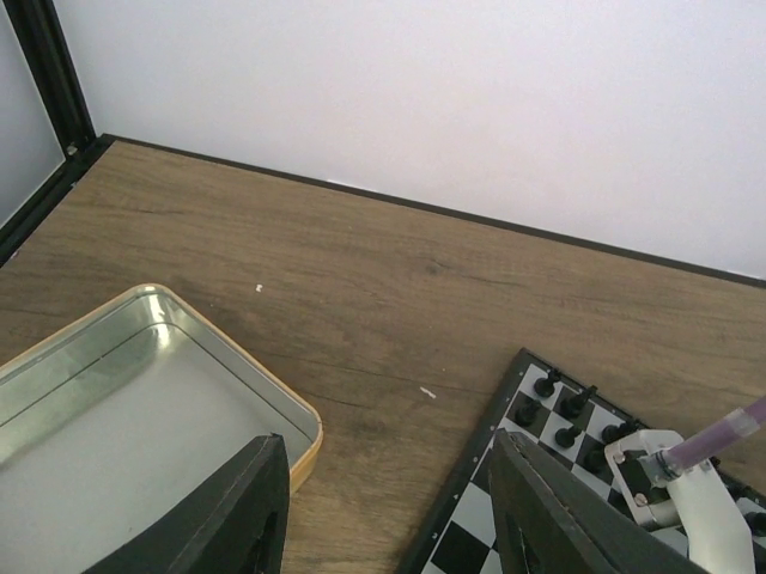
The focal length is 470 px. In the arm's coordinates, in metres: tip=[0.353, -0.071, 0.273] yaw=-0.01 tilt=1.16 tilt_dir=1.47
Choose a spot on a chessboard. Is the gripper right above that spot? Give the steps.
Chessboard: at (456, 543)
Spot straight below the gripper: below the picture
Gap right in the picture ≈ 0.094 m
Gap up in the picture ≈ 0.042 m
Picture right, in the arm's axes = (cos(yaw), sin(yaw)) = (cos(-0.01), sin(-0.01)) = (1.000, -0.010)
Picture up, in the arm's axes = (-sin(yaw), cos(yaw)) = (0.010, 1.000)
Move = gap right × picture right + gap up × picture up = 0.094 × (1.000, -0.010) + 0.042 × (0.010, 1.000) = (0.094, 0.041) m
Target = tip + move = (0.353, -0.071) + (0.094, 0.041) = (0.447, -0.030) m
Distance to move = √(0.094² + 0.041²) = 0.103 m
Lined up (within 0.02 m)? 0.103 ≥ 0.02, so no
